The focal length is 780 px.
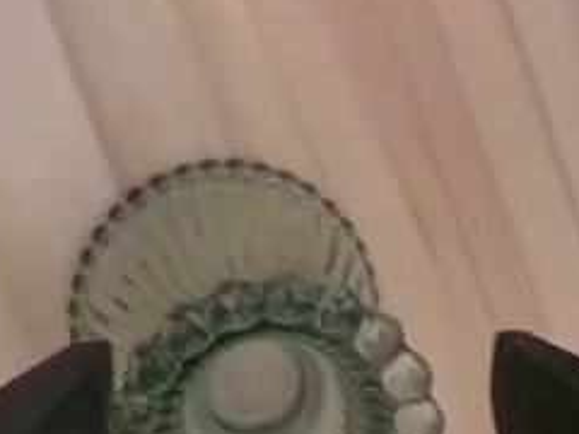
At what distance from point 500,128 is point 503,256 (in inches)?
1.16

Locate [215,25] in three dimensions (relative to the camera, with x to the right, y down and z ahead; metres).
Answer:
(-0.017, -0.042, 0.173)

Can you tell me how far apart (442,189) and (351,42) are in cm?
3.9

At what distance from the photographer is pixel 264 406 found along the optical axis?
104 millimetres

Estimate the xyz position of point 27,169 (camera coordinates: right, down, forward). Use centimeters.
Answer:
(-5.8, -1.0, 16.9)

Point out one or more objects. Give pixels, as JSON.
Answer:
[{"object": "green glass holder", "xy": [256, 406]}]

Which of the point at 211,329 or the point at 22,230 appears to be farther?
the point at 22,230

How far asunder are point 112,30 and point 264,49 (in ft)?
0.111

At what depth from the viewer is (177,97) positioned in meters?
0.173

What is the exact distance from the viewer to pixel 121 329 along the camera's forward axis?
0.528 feet

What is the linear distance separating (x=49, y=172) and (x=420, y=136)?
0.275 feet

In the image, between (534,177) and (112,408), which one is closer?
(112,408)

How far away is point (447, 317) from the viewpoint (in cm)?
18.4

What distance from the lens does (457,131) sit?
0.182 m

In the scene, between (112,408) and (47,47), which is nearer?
(112,408)

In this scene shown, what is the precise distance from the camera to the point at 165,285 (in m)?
0.157

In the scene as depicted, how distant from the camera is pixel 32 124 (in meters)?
0.168

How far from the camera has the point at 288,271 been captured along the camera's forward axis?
16.1 cm
